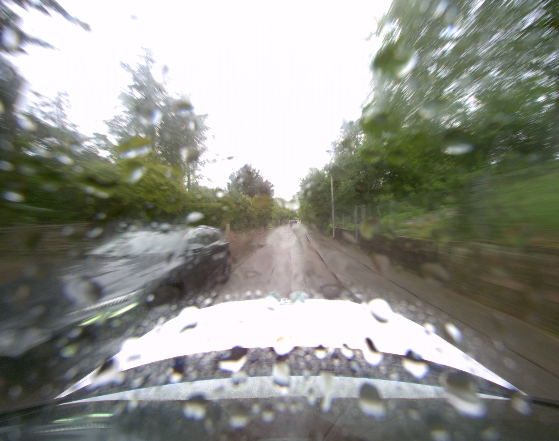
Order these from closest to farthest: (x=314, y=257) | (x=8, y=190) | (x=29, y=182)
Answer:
1. (x=8, y=190)
2. (x=29, y=182)
3. (x=314, y=257)

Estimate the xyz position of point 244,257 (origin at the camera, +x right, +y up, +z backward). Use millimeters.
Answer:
(-1694, -1622, -9014)

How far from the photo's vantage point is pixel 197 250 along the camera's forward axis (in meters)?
3.59

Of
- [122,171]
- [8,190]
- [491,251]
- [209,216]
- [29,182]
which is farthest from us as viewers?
[209,216]

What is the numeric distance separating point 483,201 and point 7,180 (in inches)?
370

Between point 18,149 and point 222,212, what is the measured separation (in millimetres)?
8128

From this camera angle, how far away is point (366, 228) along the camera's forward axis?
33.4 feet

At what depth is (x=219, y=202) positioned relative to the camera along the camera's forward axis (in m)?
14.2

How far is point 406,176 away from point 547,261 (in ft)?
51.1

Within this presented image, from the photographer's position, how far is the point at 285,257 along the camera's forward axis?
8.84 metres

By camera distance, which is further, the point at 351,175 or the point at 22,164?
the point at 351,175

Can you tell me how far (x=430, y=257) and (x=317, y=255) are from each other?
4.91m

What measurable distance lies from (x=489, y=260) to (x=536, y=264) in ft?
1.82

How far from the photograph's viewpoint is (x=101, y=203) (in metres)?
9.70

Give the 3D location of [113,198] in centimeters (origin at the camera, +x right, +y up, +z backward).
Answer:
(-781, 96, -963)

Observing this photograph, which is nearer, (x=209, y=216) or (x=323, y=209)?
(x=209, y=216)

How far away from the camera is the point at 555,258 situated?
7.67 ft

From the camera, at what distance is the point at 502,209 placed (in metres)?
3.12

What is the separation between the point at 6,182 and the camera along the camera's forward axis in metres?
4.58

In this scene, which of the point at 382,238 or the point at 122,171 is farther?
the point at 122,171

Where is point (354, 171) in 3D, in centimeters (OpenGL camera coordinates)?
(568, 384, -1685)

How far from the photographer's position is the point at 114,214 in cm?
981

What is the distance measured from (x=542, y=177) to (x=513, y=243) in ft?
4.95
